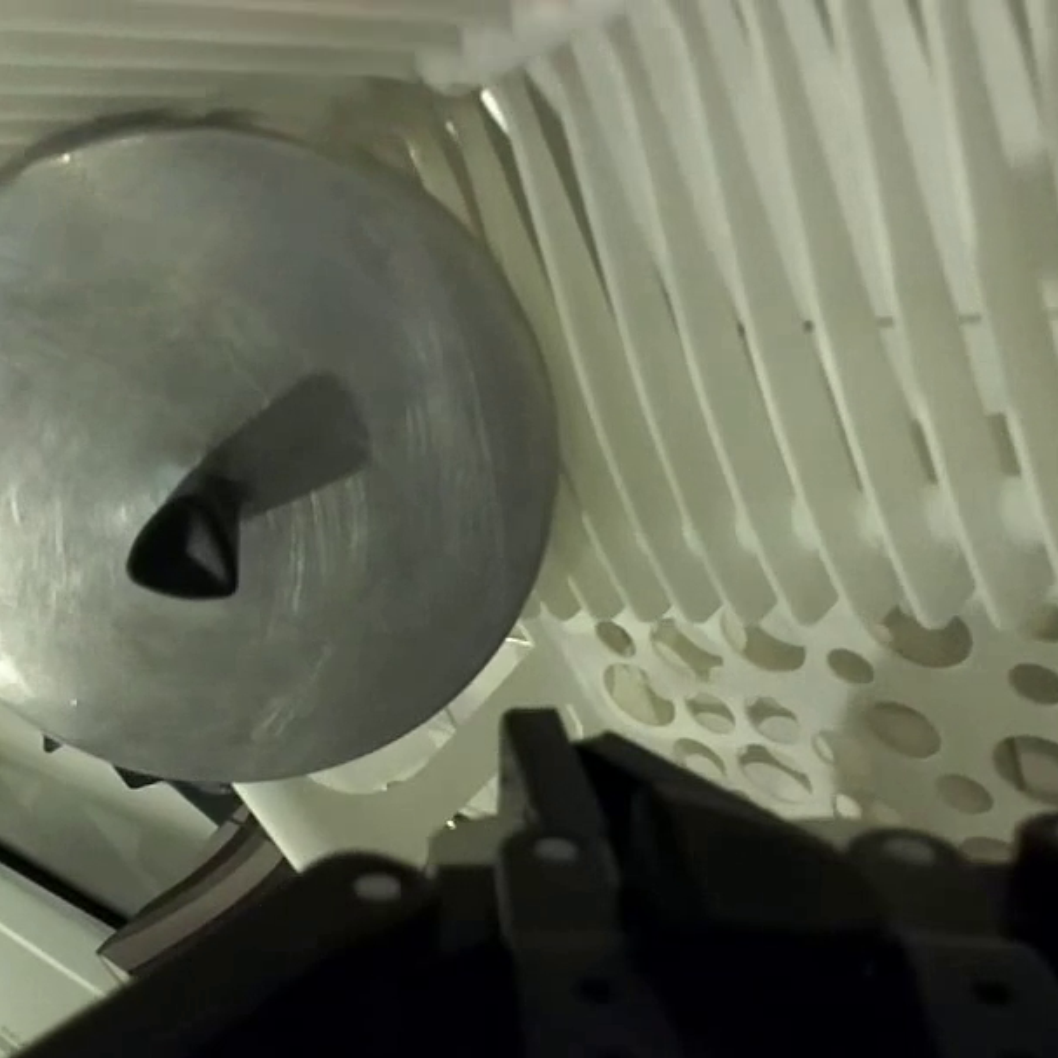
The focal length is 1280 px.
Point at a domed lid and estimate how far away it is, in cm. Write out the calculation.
Pixel: (215, 455)
Edge pixels: (145, 771), (272, 135)
Apparent span = √((272 - 145)² + (771 - 135)²) = 649 px
True span ≈ 15.1 cm
Distance from the camera = focal length × true span / apparent span = 1280 × 15.1 / 649 = 29.8 cm
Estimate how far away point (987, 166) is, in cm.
21.7
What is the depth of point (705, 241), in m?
0.26
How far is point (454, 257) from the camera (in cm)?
26.4
